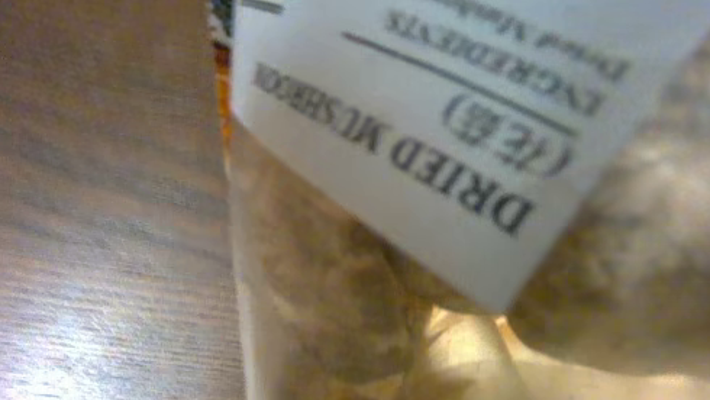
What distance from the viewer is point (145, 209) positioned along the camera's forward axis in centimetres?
9.8

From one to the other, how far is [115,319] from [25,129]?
43 millimetres

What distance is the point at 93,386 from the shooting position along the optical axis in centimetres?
11.2

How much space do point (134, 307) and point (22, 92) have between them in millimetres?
48

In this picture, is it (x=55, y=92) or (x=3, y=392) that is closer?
(x=55, y=92)

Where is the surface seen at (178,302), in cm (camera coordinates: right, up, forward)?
(-3.8, -2.2, 10.4)

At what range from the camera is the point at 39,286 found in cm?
10.4

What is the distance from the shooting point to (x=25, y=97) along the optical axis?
0.092 m

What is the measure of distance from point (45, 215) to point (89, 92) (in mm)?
28

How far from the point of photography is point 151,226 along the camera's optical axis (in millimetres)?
99

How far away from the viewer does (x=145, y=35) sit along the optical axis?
8.8cm

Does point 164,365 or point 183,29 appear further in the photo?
point 164,365

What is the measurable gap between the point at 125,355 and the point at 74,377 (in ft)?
0.048

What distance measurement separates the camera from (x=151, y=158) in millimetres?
95

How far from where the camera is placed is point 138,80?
9.0 cm

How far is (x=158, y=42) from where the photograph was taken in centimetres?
8.8

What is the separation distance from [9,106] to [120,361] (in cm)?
5.8

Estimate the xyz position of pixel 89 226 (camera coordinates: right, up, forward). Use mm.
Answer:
(-55, -6, 100)

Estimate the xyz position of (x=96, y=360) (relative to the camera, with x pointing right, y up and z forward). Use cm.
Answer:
(-5.9, -3.7, 11.0)
